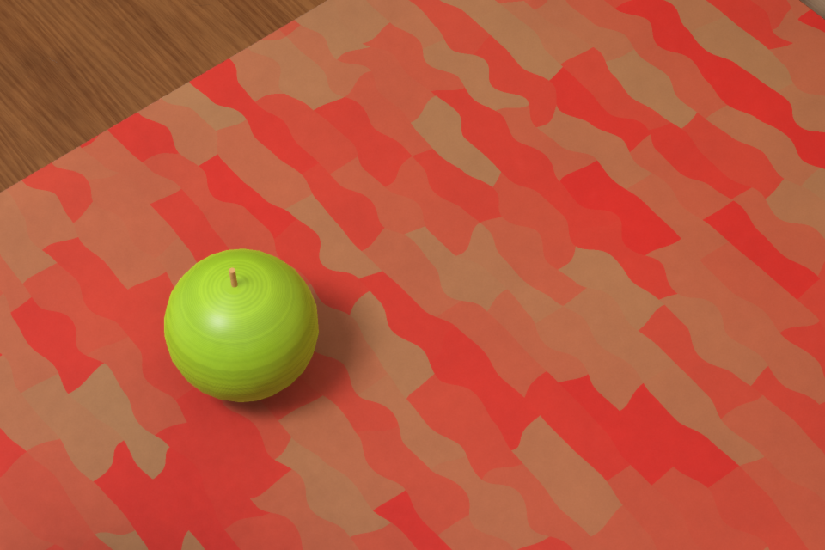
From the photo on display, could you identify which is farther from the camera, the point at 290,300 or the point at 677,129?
the point at 677,129

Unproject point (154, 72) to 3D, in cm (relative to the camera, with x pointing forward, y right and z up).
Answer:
(196.9, -28.8, 22.6)

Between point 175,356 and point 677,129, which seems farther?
point 677,129

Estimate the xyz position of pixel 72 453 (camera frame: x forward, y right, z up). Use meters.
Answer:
(0.727, -0.140, -0.073)

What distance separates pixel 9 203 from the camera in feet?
2.635

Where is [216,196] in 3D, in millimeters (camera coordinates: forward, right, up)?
(803, -89, 36)

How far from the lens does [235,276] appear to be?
697 mm

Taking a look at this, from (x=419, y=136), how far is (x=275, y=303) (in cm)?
15.2

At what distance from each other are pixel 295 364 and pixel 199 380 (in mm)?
39

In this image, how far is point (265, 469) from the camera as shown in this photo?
721mm

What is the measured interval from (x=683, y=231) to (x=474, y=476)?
0.510 ft

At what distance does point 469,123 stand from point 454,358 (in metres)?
0.131

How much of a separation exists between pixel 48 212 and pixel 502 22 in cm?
23.8

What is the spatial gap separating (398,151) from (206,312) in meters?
0.156

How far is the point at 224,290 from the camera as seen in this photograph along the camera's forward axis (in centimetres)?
70.2

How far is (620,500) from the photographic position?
0.710m

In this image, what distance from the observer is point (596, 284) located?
771 mm

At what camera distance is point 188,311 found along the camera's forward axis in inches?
27.68

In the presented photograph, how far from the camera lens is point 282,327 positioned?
70.2 cm

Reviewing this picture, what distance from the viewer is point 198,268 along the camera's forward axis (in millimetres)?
715

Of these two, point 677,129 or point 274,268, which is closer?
point 274,268
